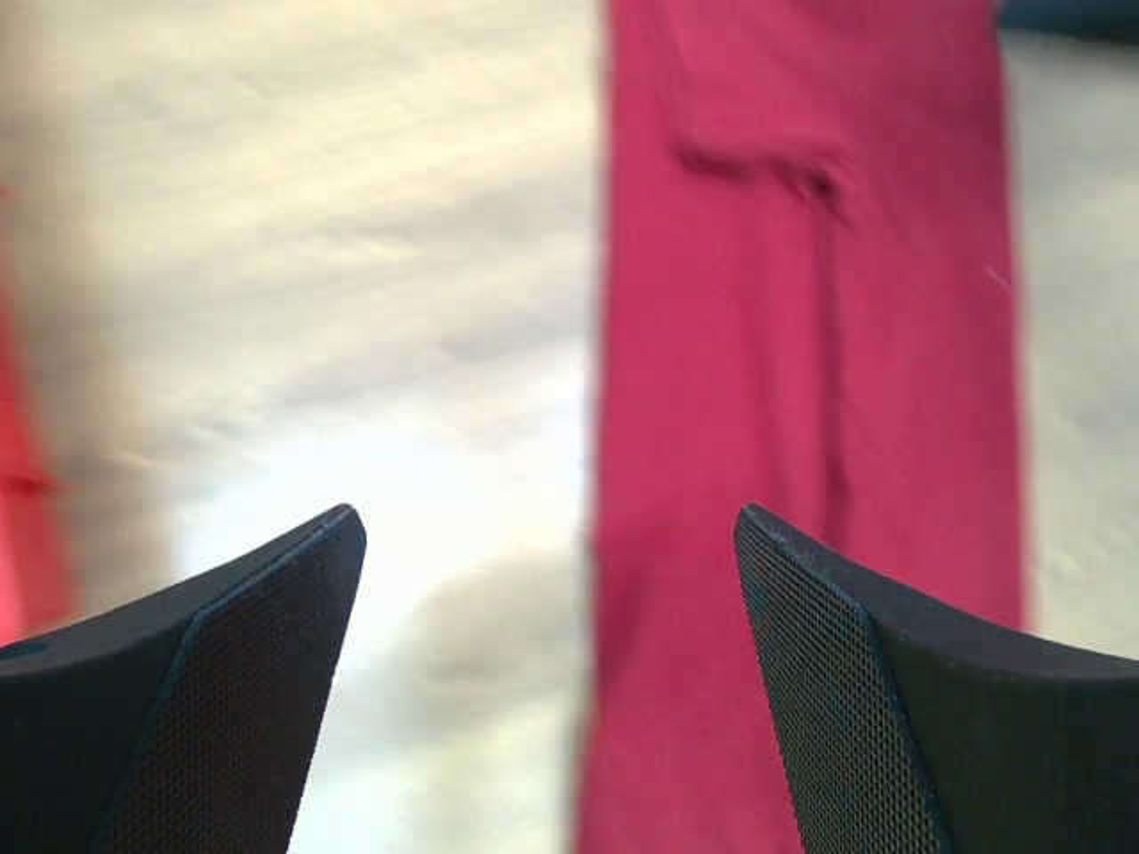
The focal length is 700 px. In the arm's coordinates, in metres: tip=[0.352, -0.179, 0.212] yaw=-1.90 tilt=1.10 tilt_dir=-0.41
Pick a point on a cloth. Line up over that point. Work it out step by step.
Cloth: pixel (812, 310)
Going straight down, the gripper lands at: (502, 562)
Offset right in the picture ≈ 0.164 m
Offset up in the picture ≈ 0.134 m
Picture right, in the arm's axes = (cos(yaw), sin(yaw)) = (cos(-1.90), sin(-1.90)) = (-0.323, -0.946)
Picture up, in the arm's axes = (-sin(yaw), cos(yaw)) = (0.946, -0.323)
Move = offset right × picture right + offset up × picture up = 0.164 × (-0.323, -0.946) + 0.134 × (0.946, -0.323) = (0.074, -0.198) m
Goal = tip + move = (0.352, -0.179) + (0.074, -0.198) = (0.426, -0.377) m
Length of the move = √(0.074² + (-0.198)²) = 0.211 m
Lined up already (within 0.02 m)? 0.211 ≥ 0.02, so no
